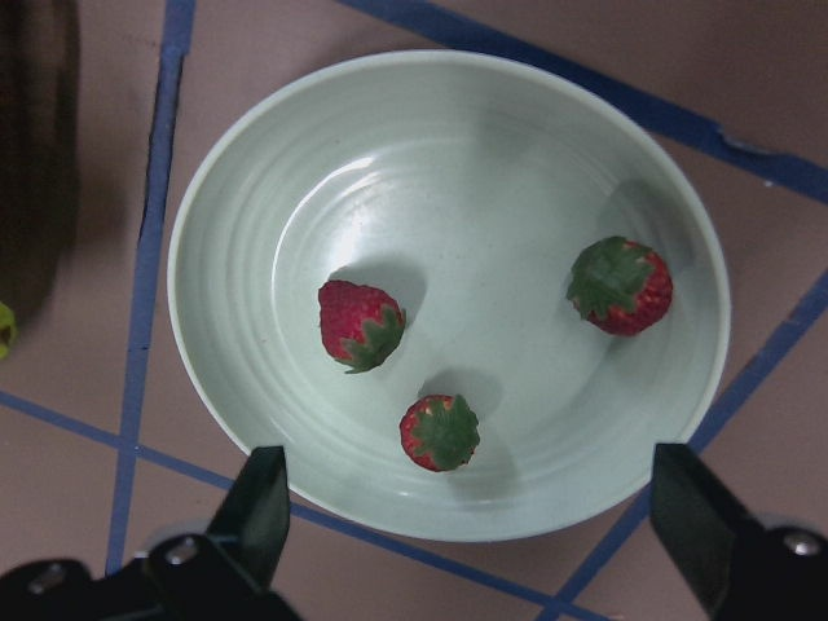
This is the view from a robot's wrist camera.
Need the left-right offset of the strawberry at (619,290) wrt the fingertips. right 4.7 cm
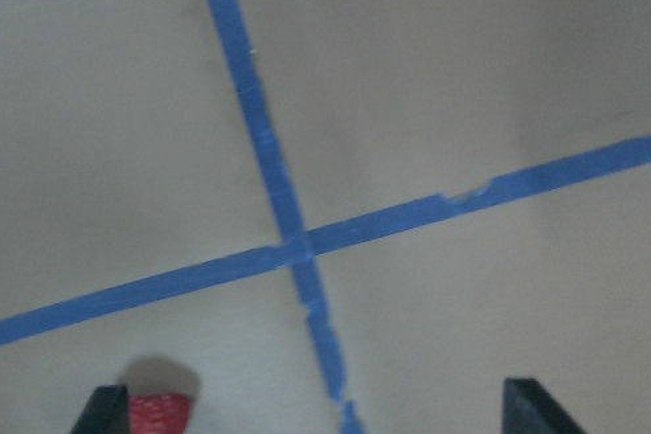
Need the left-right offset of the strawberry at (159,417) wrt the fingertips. left 5.2 cm
